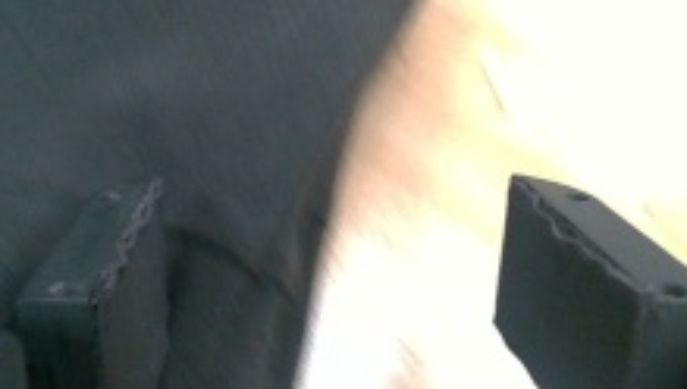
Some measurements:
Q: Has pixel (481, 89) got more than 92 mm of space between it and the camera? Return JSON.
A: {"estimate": true}
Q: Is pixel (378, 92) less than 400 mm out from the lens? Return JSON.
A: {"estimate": true}
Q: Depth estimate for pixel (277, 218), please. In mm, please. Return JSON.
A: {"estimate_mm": 153}
